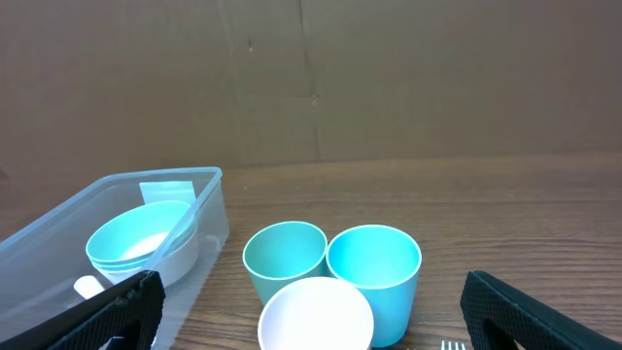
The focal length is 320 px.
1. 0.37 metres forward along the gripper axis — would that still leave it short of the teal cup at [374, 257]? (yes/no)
No
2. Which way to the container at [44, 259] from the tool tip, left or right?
Left
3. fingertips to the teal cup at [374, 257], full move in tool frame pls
Right: 6.1 centimetres; down: 12.3 centimetres; forward: 16.5 centimetres
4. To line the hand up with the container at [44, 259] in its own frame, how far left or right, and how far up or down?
Left: 29.5 centimetres; down: 15.9 centimetres
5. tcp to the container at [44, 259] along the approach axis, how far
20.2 centimetres
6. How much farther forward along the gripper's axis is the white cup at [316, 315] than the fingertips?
9.0 centimetres
